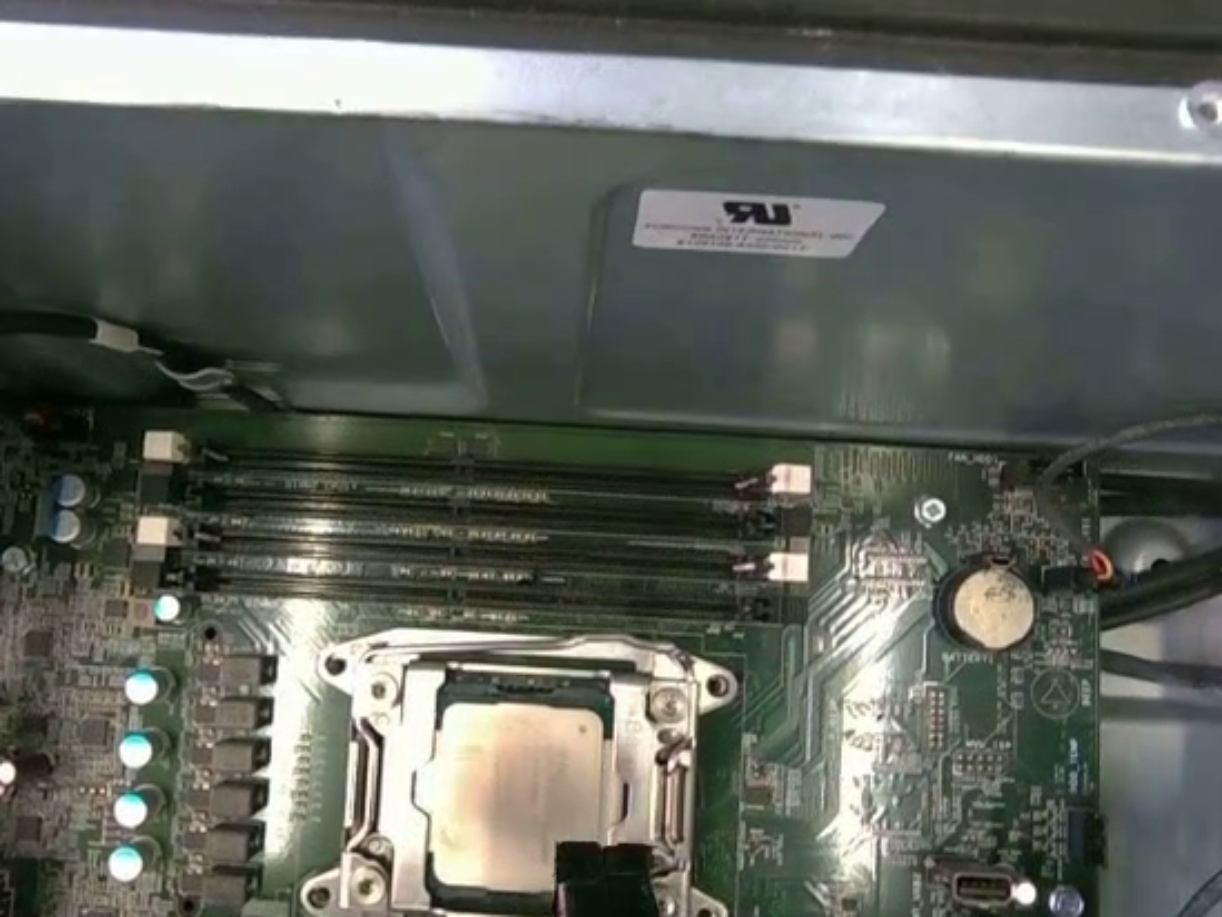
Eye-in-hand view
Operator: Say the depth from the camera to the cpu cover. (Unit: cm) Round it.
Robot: 22 centimetres
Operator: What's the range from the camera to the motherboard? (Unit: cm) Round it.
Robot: 22 centimetres
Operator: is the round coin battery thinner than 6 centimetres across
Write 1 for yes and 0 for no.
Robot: 1
